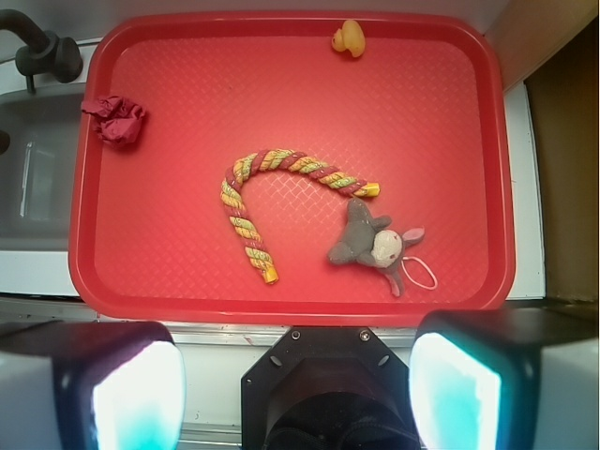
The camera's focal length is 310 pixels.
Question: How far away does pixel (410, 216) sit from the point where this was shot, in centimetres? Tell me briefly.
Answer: Along the camera's viewing axis, pixel (410, 216) is 28.8 centimeters out.

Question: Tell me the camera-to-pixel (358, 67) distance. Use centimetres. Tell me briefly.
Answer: Looking through the camera, pixel (358, 67) is about 30.4 centimeters away.

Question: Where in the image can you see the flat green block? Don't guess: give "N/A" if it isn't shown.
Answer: N/A

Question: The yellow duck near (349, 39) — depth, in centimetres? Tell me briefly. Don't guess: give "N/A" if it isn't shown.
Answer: In camera coordinates, the yellow duck near (349, 39) has a depth of 29.1 centimeters.

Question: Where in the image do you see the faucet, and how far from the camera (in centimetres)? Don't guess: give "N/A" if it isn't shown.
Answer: (37, 48), 28.7 centimeters

